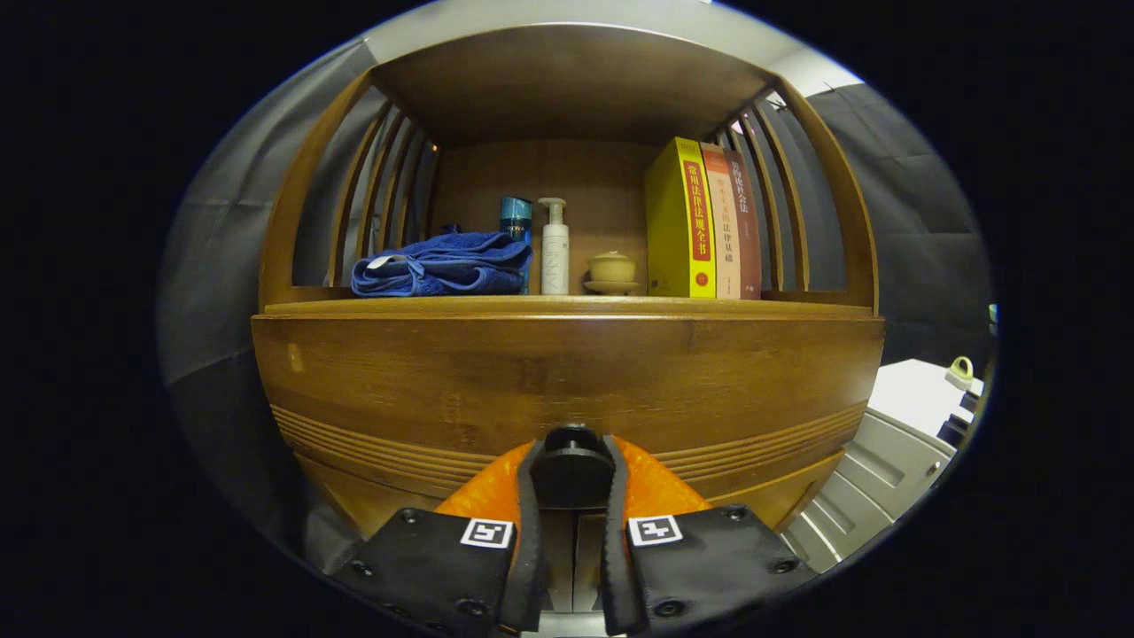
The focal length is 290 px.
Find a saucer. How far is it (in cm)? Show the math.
Position in the image: (612, 286)
Edges: (586, 287), (634, 288)
Span in pixels = √((634 - 586)² + (288 - 287)²) = 48 px
Physical span ≈ 7.6 cm
Distance = focal length · physical span / span in pixels = 290 · 7.6 / 48 = 45.9 cm
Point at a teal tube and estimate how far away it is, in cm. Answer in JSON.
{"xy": [516, 220], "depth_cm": 43.4}
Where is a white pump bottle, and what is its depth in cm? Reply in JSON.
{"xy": [555, 248], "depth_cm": 46.5}
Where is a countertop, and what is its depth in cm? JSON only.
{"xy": [567, 306], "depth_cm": 13.7}
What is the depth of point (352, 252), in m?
0.289
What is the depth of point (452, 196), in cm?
49.2
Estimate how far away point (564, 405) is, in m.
0.142
